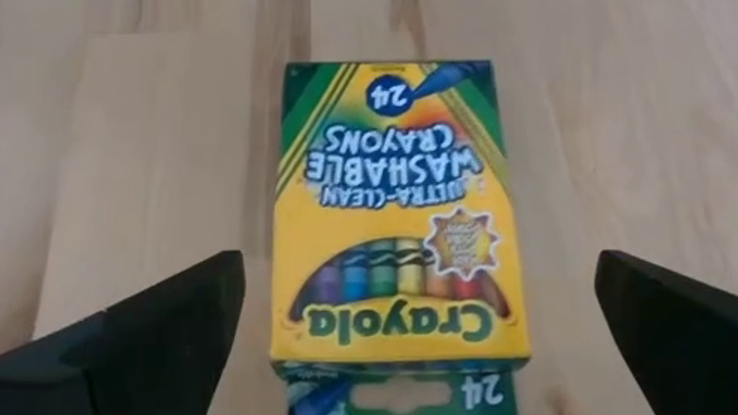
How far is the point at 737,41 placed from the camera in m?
0.198

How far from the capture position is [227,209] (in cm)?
17.3

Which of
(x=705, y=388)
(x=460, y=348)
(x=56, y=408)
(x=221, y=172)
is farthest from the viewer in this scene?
(x=221, y=172)

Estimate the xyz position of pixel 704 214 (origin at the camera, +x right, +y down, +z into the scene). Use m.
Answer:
(0.121, 0.002, 0.173)

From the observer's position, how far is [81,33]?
0.652 feet

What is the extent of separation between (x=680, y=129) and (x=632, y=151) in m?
0.023

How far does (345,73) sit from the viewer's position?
6.35 inches

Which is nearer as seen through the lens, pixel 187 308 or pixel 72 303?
pixel 187 308

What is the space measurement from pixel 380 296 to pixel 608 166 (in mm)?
104

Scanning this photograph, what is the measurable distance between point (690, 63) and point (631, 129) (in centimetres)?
4.4

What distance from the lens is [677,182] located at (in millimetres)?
177

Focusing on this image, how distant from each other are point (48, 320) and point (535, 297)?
0.531ft

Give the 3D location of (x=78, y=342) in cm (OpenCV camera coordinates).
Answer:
(-3.9, 1.8, 6.6)

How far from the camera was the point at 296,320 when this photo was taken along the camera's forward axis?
0.439 feet

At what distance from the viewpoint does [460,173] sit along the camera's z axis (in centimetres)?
14.8

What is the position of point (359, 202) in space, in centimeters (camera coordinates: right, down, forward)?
(-0.3, -0.2, 14.6)

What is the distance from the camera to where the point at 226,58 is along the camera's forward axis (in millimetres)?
195

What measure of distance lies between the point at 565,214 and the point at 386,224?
7.2cm

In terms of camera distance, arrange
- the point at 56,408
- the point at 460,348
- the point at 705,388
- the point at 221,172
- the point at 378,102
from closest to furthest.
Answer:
the point at 56,408 → the point at 705,388 → the point at 460,348 → the point at 378,102 → the point at 221,172

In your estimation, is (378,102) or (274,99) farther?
(274,99)

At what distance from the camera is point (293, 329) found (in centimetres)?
13.3

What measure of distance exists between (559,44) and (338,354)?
15.3 cm

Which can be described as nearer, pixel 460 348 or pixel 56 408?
pixel 56 408
